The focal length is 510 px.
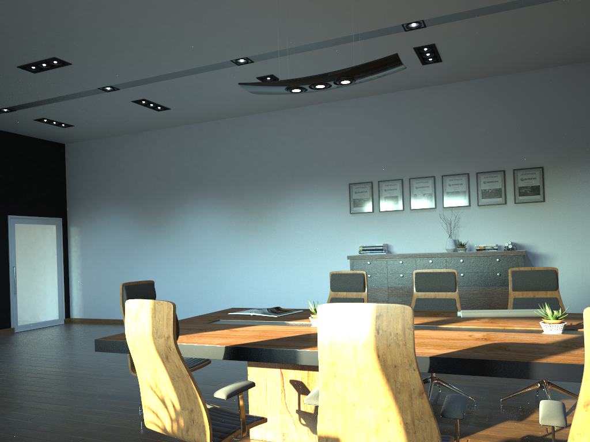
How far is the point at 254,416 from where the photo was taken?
2.84 meters

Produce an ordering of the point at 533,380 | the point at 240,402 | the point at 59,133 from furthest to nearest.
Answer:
the point at 59,133, the point at 533,380, the point at 240,402

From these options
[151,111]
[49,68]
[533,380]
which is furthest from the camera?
[151,111]

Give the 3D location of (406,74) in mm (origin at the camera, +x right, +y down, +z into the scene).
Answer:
(1539, -2350, 7047)

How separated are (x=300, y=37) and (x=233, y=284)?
15.1 ft

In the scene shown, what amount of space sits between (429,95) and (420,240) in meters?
2.17

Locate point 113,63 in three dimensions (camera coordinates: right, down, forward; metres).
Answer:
(-2.23, -2.23, 6.25)

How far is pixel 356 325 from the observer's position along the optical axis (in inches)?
80.8

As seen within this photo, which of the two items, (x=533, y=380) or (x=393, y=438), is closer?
(x=393, y=438)

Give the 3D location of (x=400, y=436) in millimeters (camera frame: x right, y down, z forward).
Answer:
(437, 795, 2110)

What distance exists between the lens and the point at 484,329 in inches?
129

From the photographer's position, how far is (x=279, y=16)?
17.0ft

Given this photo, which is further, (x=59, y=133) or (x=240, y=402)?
(x=59, y=133)

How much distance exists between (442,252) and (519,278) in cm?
306

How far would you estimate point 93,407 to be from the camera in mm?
4553

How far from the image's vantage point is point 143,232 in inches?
386

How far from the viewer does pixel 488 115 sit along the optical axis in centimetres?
729

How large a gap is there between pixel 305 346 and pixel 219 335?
726 millimetres

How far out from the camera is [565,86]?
690 centimetres

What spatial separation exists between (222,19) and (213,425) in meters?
4.08

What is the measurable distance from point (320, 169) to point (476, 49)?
3.00 m

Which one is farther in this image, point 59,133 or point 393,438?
point 59,133

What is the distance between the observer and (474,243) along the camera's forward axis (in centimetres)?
737
